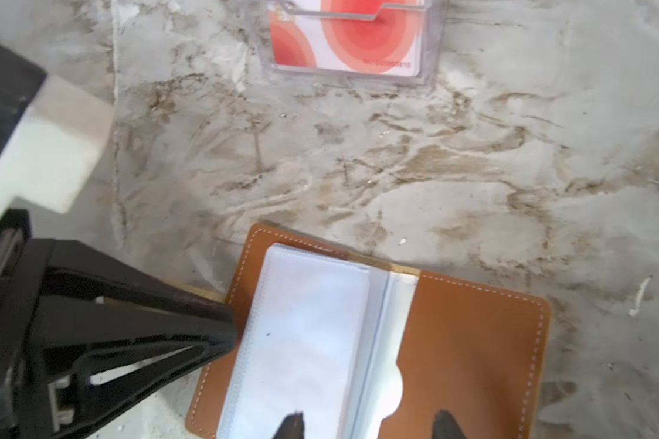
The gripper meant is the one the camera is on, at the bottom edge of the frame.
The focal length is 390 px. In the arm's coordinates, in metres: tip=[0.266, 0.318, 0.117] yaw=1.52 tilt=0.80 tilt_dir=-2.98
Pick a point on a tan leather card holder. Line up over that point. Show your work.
Tan leather card holder: at (476, 332)
Spot straight below the gripper: (404, 394)
Offset right in the picture: about 0.032 m
Offset up in the picture: about 0.024 m
Picture right, in the arm's axes = (cos(yaw), sin(yaw)) = (cos(1.52), sin(1.52)) = (0.051, 0.999)
Picture up, in the arm's axes = (-sin(yaw), cos(yaw)) = (-0.999, 0.051)
Move = offset right * picture right + offset up * picture up = 0.032 * (0.051, 0.999) + 0.024 * (-0.999, 0.051) = (-0.022, 0.033) m
Goal = tip + move = (0.266, 0.318) + (-0.022, 0.033) = (0.244, 0.351) m
Length of the move = sqrt((-0.022)^2 + 0.033^2) = 0.040 m
Lined up before moving (within 0.02 m)? 0.040 >= 0.02, so no
